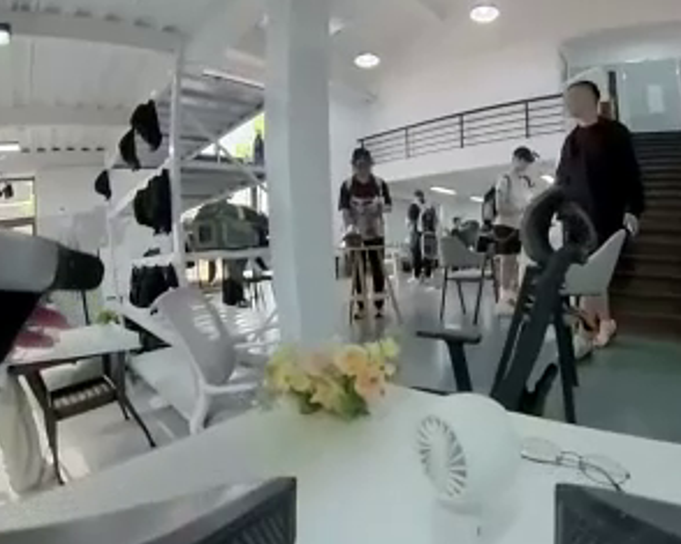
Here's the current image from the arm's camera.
<question>Tell me the distance from the viewpoint to the surface at (566, 473). [m] Just the number.</question>
<answer>0.28</answer>
<question>From where the camera stands, is the surface at (341, 517) or the surface at (290, 144) closer?</question>
<answer>surface at (341, 517)</answer>
<question>The surface at (332, 399) nearer to the lens than the surface at (253, 93)?</question>
<answer>Yes.</answer>
<question>Please determine whether the surface at (665, 320) is closer to the camera than the surface at (360, 241).</question>
<answer>Yes.</answer>
